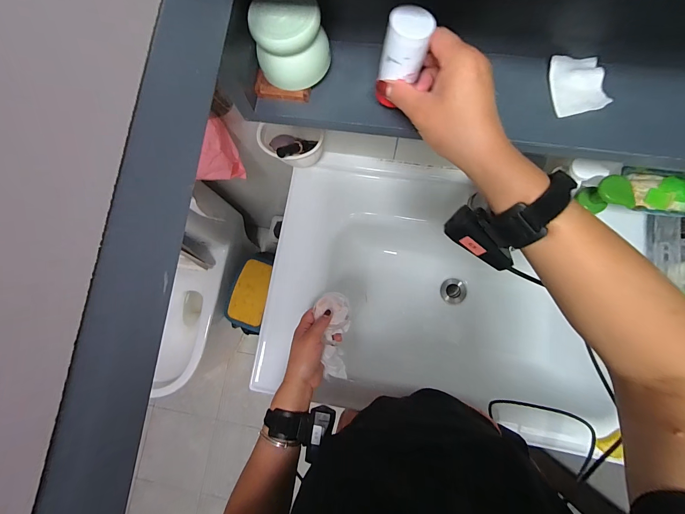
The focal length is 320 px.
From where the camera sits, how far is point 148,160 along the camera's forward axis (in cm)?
16.2

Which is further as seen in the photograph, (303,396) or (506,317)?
(506,317)

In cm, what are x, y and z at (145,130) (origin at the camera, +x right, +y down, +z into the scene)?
(-9.8, -6.2, 15.7)

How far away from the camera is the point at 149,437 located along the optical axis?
1581mm

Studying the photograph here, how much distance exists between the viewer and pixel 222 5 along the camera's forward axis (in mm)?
209

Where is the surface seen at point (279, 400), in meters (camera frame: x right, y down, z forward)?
(-0.093, 0.211, 0.465)

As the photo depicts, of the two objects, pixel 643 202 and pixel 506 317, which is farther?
pixel 506 317

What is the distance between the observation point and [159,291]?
0.600 feet

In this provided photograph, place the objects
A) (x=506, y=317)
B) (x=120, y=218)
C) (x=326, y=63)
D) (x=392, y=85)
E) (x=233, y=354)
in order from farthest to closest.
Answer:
(x=233, y=354)
(x=506, y=317)
(x=326, y=63)
(x=392, y=85)
(x=120, y=218)

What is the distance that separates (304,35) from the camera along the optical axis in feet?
0.957

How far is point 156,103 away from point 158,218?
59 millimetres

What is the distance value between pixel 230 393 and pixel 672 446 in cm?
157.6

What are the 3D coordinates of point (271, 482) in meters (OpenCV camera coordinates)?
(-0.095, 0.303, 0.426)

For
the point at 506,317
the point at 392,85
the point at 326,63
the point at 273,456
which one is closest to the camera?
the point at 392,85

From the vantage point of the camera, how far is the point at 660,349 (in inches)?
9.02

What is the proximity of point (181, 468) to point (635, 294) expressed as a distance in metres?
1.963

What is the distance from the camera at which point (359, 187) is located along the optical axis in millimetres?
709

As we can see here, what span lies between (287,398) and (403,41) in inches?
17.81

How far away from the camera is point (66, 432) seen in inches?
5.25

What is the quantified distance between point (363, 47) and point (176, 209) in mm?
286

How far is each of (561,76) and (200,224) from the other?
1.027 meters

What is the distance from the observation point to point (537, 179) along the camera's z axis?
250mm

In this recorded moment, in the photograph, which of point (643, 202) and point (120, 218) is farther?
point (643, 202)
